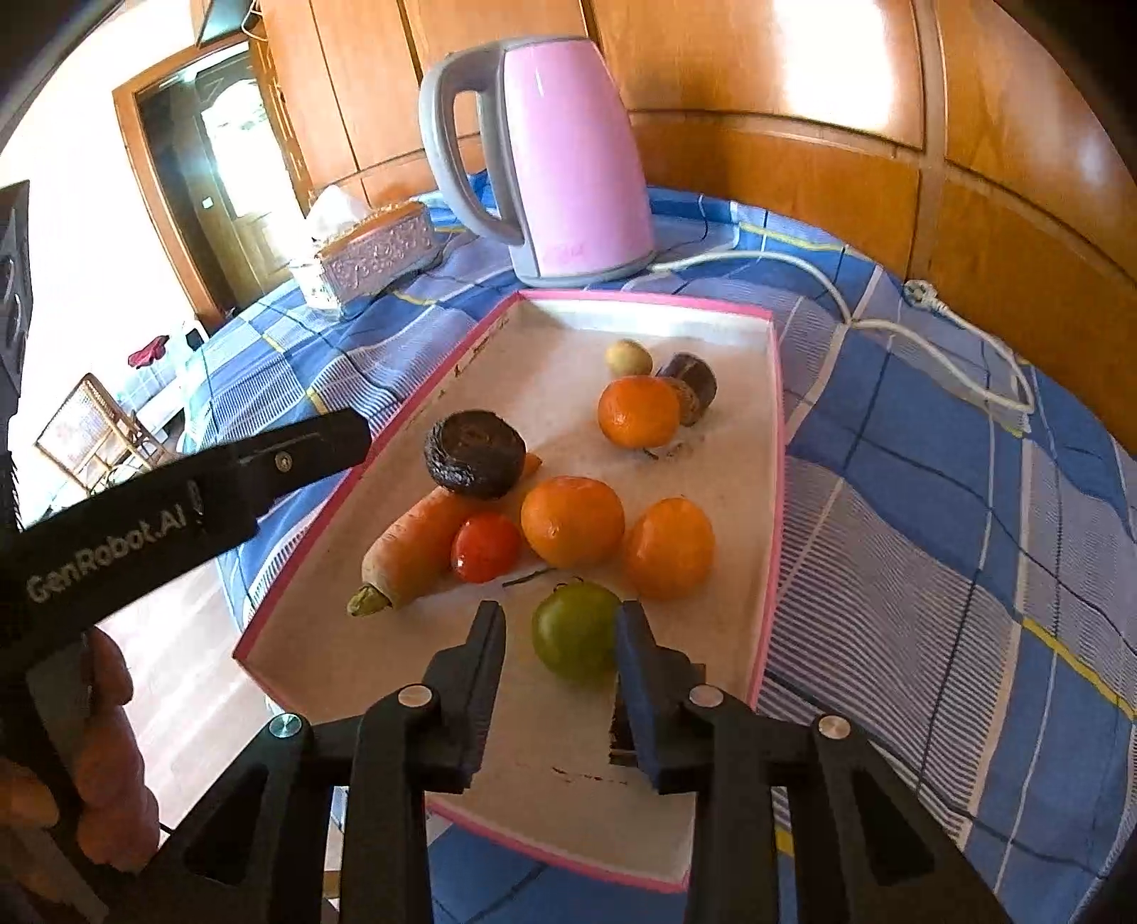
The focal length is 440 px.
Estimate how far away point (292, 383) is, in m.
0.370
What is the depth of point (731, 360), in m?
0.253
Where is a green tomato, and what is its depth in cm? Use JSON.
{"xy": [574, 630], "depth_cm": 13.7}
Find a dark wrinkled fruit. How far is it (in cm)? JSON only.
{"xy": [475, 452], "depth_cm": 17.5}
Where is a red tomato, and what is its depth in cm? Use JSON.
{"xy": [485, 548], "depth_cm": 16.9}
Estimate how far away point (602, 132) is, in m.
0.263
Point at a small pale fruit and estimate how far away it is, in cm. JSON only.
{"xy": [627, 357], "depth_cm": 24.1}
